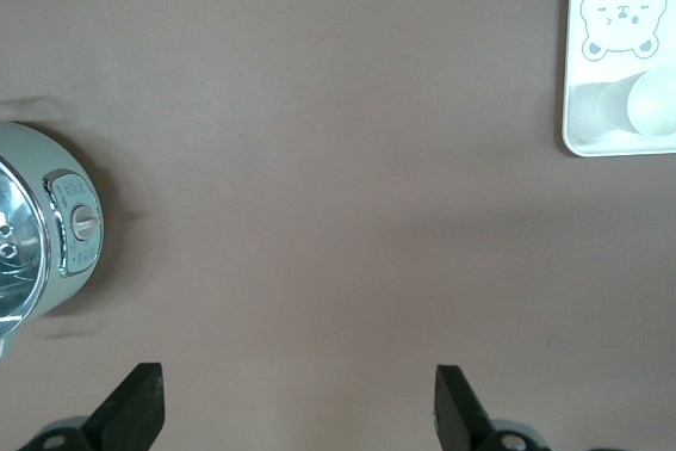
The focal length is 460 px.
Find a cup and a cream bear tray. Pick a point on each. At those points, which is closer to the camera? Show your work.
Cup: pixel (651, 103), depth ≈ 49.5 cm
Cream bear tray: pixel (636, 49), depth ≈ 56.3 cm
Comparison: 49.5 < 56.3
Closer to the camera: cup
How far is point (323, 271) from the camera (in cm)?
62.4
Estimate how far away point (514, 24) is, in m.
0.56
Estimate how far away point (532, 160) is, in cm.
59.3
